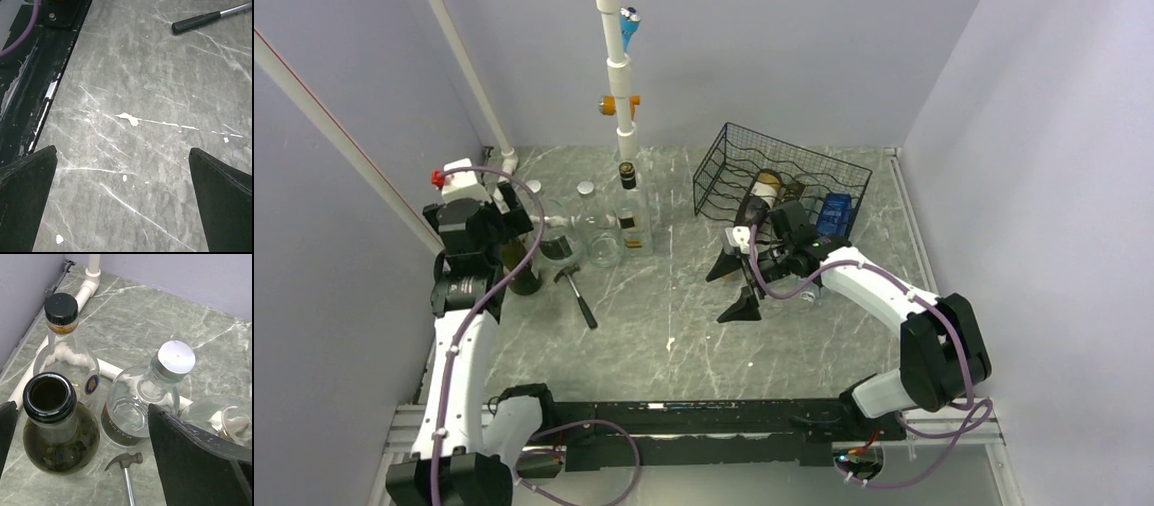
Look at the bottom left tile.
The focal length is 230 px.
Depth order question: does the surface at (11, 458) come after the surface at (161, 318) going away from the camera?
no
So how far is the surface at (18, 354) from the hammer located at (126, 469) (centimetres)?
30.2
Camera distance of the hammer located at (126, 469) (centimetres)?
37.7
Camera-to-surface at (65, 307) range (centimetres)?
18.4
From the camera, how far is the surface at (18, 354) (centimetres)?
43.4
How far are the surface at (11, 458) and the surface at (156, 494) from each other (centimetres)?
24.6
